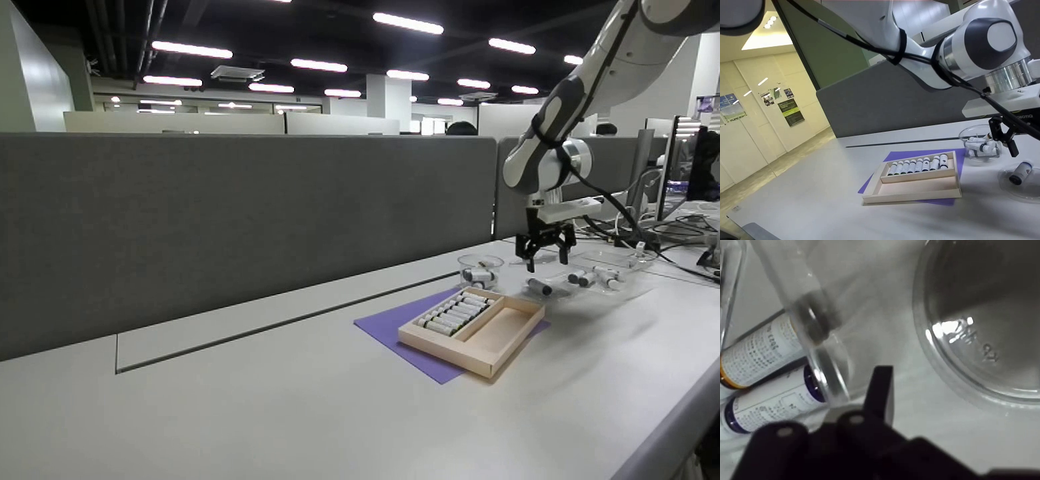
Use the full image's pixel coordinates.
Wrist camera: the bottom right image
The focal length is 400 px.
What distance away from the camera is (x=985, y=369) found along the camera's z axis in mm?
216

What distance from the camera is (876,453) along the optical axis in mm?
98

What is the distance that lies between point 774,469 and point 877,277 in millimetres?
138

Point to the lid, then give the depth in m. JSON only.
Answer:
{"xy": [954, 380], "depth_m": 0.223}

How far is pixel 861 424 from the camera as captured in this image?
11.5 cm

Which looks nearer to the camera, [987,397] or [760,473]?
[760,473]

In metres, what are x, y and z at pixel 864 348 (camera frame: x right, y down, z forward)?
(-0.009, -0.006, 0.232)

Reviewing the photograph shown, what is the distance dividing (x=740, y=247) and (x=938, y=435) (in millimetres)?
154

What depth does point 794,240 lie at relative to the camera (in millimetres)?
220

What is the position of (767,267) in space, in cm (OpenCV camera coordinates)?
(-6.2, -5.2, 23.0)

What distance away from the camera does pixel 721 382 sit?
0.238 m

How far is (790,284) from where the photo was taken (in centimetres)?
23.0

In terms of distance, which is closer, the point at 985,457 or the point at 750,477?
the point at 750,477

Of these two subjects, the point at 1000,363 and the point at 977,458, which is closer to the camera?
the point at 1000,363

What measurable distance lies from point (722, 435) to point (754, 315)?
0.073 meters

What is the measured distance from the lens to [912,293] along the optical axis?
213mm

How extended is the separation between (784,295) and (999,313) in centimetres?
11.9

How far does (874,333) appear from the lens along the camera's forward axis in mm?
227
